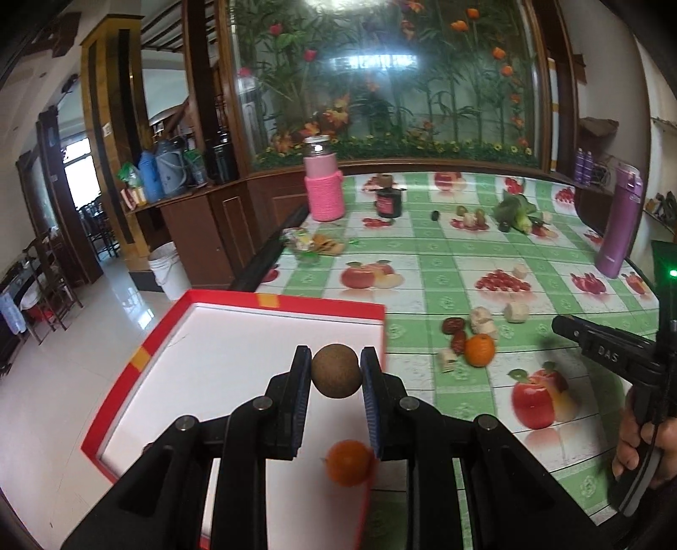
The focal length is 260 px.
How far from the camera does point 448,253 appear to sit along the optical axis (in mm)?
400

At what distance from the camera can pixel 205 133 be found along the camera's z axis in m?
1.212

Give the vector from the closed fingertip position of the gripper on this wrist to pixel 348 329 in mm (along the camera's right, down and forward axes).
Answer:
(14, 12, 153)

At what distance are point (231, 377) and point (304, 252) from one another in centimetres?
21.5

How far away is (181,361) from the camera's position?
9.82 inches

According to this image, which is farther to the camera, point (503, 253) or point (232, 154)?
point (232, 154)

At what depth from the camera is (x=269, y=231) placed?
5.057 feet

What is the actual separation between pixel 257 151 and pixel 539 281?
149.3cm

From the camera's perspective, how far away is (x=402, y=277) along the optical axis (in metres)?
0.362

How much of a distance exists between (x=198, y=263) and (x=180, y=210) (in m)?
0.387

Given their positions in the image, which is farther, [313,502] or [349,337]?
[349,337]

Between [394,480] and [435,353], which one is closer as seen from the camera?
[394,480]

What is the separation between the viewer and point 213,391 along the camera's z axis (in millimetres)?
220

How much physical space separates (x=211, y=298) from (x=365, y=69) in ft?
4.413

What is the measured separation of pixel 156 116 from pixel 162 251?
318.5cm

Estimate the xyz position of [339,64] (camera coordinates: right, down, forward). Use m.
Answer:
(0.016, -1.140, 0.982)

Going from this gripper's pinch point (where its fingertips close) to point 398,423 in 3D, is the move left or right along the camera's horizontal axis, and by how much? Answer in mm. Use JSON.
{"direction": "right", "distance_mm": 20}

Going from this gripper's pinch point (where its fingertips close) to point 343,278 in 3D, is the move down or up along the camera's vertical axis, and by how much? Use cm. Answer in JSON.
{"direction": "up", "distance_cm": 4.6}

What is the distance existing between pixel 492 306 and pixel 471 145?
1.302m

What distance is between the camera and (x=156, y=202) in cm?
131.0

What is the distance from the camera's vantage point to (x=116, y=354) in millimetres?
1262

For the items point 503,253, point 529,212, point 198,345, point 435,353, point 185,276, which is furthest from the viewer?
point 185,276

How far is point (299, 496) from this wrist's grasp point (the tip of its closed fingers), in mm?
122

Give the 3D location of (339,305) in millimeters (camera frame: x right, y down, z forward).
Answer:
(3, 21, 284)

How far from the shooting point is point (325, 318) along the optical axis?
0.295m

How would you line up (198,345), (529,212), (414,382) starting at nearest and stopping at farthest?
(414,382) < (198,345) < (529,212)

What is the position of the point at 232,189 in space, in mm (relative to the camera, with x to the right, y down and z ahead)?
(-594, -554, 1338)
